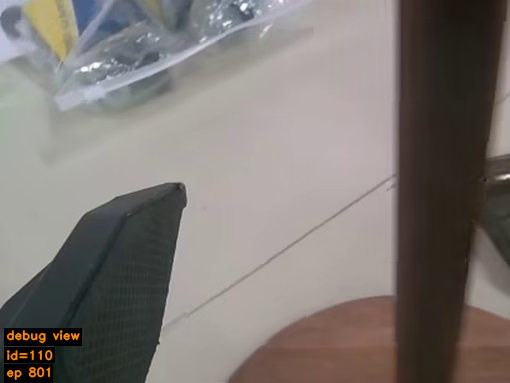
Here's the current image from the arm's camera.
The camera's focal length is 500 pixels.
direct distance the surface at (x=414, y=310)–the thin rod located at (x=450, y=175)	0.033 m
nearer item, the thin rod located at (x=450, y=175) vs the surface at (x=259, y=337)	the thin rod located at (x=450, y=175)
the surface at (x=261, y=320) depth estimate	0.224 m
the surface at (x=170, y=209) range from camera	0.097 m
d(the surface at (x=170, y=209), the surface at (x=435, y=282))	0.050 m
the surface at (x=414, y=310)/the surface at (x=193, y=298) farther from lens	the surface at (x=193, y=298)
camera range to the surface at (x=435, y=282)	0.083 m
